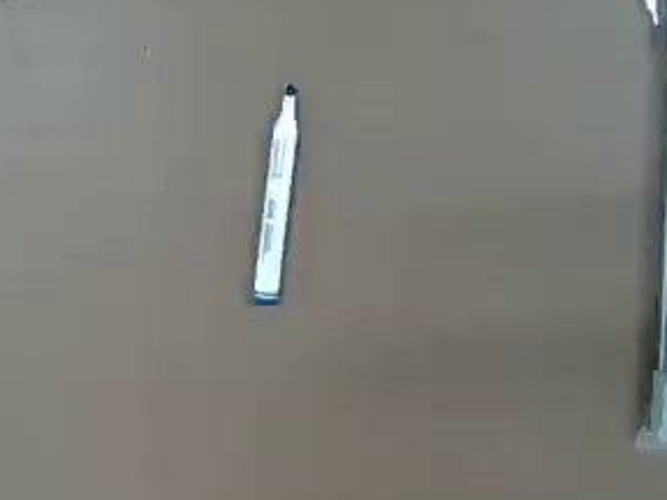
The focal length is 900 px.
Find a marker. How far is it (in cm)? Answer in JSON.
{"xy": [283, 133], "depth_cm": 55.9}
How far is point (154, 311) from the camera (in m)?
0.587
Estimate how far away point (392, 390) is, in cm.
59.5
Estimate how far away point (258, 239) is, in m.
0.577
